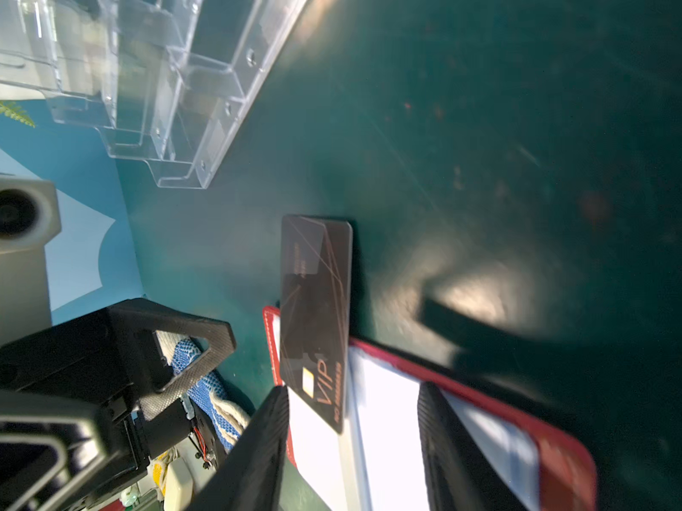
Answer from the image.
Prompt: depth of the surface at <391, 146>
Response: about 9.3 centimetres

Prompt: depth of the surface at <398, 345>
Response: about 11.1 centimetres

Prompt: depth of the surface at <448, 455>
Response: about 7.0 centimetres

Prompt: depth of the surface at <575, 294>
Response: about 6.7 centimetres

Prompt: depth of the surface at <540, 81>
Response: about 6.2 centimetres

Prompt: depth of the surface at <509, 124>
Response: about 6.8 centimetres

